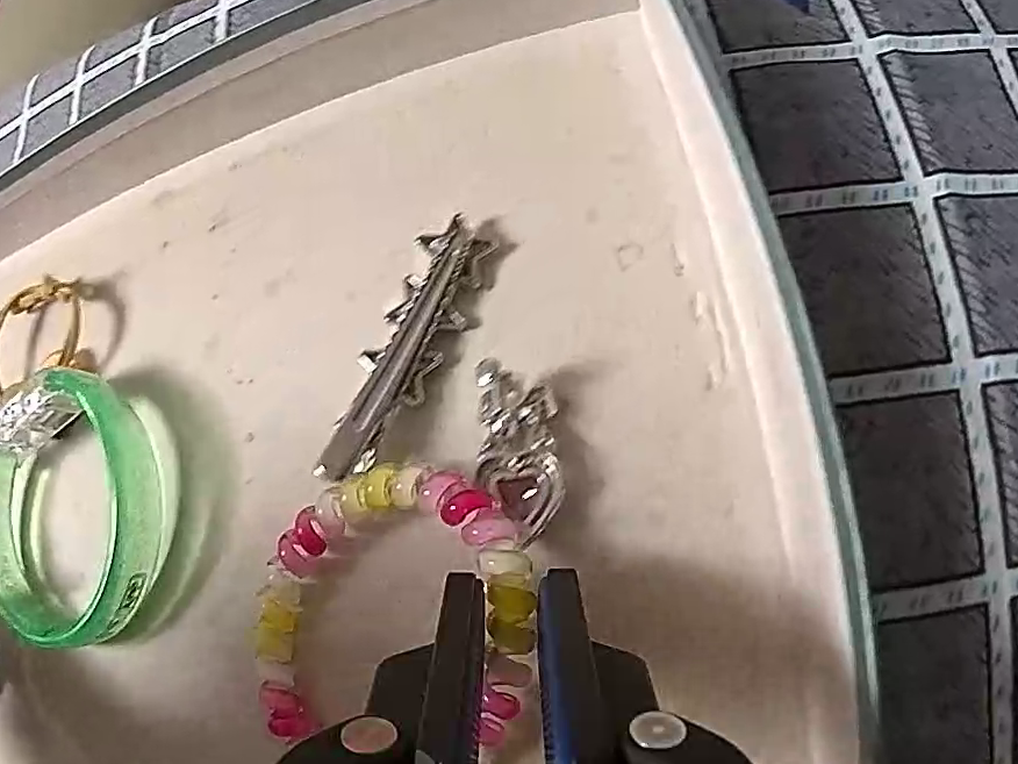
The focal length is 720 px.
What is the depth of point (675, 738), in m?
0.072
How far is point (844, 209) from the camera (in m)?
0.138
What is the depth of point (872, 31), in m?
0.145
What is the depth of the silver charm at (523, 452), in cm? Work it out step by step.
Real size ≈ 1.5 cm
Edges: (479, 452), (554, 452)
Size in pixels = 554 - 479 = 75 px
Depth = focal length · real size / size in pixels = 720 · 1.5 / 75 = 14.4 cm
